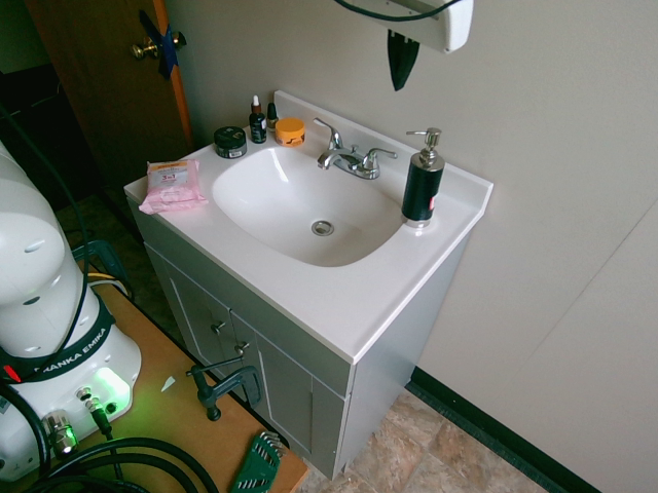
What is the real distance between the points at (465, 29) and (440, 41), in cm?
3.3
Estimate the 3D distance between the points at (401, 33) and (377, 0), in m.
0.058
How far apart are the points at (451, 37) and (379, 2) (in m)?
0.137
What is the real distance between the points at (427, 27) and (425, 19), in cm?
1.0
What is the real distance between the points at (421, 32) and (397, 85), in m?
0.108
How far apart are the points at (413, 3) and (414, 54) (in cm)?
8.4
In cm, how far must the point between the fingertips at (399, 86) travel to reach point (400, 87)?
1.1
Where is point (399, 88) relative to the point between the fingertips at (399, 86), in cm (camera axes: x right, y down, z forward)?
-0.2, 0.7, -1.0
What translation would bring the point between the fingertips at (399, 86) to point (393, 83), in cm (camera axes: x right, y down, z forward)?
-1.2, -0.2, -0.9
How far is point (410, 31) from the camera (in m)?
0.573
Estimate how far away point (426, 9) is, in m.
0.538
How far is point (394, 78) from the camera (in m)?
0.658
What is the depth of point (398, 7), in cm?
56.9
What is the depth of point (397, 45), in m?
0.616
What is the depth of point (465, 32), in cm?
53.2
